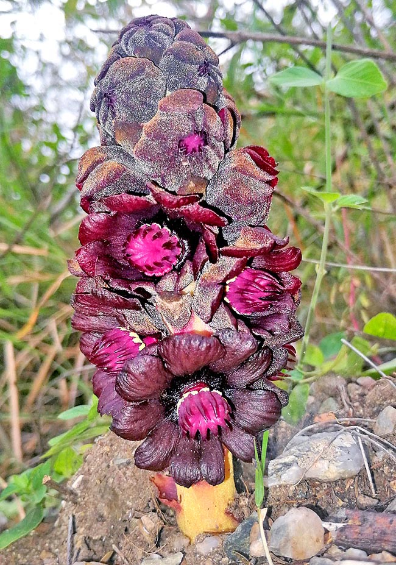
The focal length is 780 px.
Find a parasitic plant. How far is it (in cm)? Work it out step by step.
Location: (183, 271)
Edges: (153, 15), (208, 531)
Apparent size = √((208 − 153)² + (531 − 15)²) = 519 px
Physical size ≈ 10.6 cm
Distance = focal length × physical size ÷ apparent size = 780 × 10.6 ÷ 519 = 15.9 cm
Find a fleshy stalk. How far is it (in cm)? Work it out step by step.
Location: (200, 503)
Edges: (159, 497), (228, 507)
Apparent size = √((228 − 159)² + (507 − 497)²) = 70 px
Physical size ≈ 1.5 cm
Distance = focal length × physical size ÷ apparent size = 780 × 1.5 ÷ 70 = 16.7 cm
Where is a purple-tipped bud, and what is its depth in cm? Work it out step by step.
Location: (182, 143)
Edges: (173, 191), (192, 91)
Apparent size = √((192 − 173)² + (191 − 91)²) = 102 px
Physical size ≈ 2.0 cm
Distance = focal length × physical size ÷ apparent size = 780 × 2.0 ÷ 102 = 15.3 cm
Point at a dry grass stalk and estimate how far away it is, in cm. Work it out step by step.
Location: (14, 400)
Edges: (8, 341), (19, 460)
Apparent size = √((19 − 8)² + (460 − 341)²) = 120 px
Physical size ≈ 4.4 cm
Distance = focal length × physical size ÷ apparent size = 780 × 4.4 ÷ 120 = 28.6 cm
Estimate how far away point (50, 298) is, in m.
0.34
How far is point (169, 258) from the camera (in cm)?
15.3
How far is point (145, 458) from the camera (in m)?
0.16
